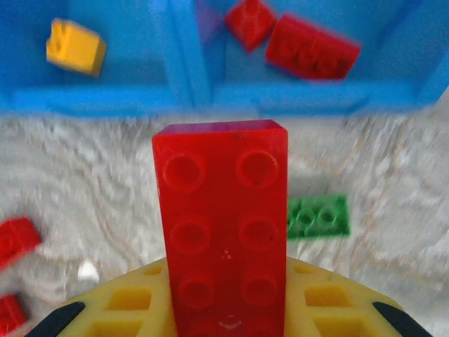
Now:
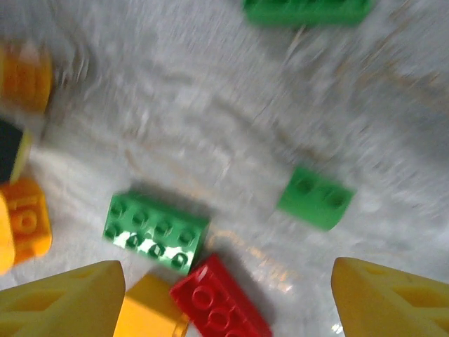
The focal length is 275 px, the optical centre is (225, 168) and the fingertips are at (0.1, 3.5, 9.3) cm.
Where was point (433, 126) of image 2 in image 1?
[410, 291]
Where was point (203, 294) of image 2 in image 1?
out of view
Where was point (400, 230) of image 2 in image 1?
out of view
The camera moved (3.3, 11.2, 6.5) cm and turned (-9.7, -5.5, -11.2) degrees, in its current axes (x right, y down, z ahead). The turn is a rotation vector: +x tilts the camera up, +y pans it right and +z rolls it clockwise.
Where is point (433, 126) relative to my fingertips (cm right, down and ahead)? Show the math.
In image 1: (410, 291)
Lens distortion: small
With the camera's turn undone = (410, 291) rotated by (9.7, 5.5, 11.2) degrees = (412, 280)
Parallax in y = 280 - 126 = 154 px
Pixels from centre = 280 - 168 = 112 px
Depth = (focal length * move down - pixels from centre * move ahead) / parallax = (275 * 11.2 - 112 * 6.5) / 154 = (3080 - 728) / 154 = 2352 / 154 = 15.3 cm
Right of the camera = (x - centre x) * depth / focal length = (433 - 225) * 15.3 / 275 = 11.6 cm
Down from the camera = (y - centre y) * depth / focal length = (126 - 168) * 15.3 / 275 = -2.3 cm
Offset = (right, down, depth) - fingertips = (11.6, -2.3, 15.3) - (0.1, 3.5, 9.3) = (11.5, -5.8, 6.0) cm
Between the fingers? no
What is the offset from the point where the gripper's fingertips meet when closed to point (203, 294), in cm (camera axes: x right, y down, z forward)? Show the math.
In image 1: out of view, so can't triangulate
Estimated depth ≈ 16.9 cm
Right of the camera = (x - centre x) * depth / focal length = (203 - 225) * 16.9 / 275 = -1.4 cm
Down from the camera = (y - centre y) * depth / focal length = (294 - 168) * 16.9 / 275 = 7.7 cm
Offset = (right, down, depth) - fingertips = (-1.4, 7.7, 16.9) - (0.1, 3.5, 9.3) = (-1.5, 4.2, 7.6) cm
Between the fingers? no
